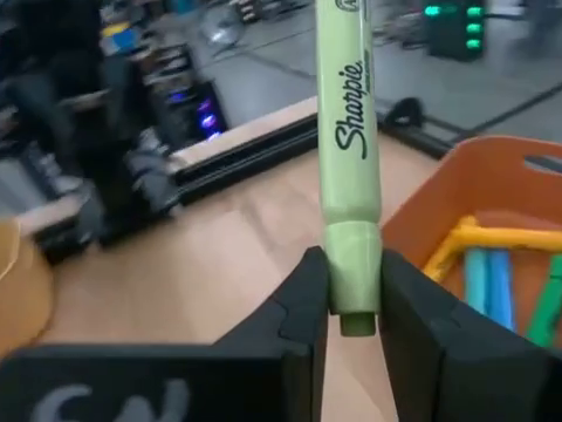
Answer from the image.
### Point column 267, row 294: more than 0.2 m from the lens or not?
yes

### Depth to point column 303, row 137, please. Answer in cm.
59.3 cm

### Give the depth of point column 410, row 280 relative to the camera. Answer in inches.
3.2 in

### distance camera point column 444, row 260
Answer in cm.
30.8 cm

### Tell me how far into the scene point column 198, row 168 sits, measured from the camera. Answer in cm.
58.3 cm

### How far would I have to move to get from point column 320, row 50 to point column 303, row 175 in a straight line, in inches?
16.5 in

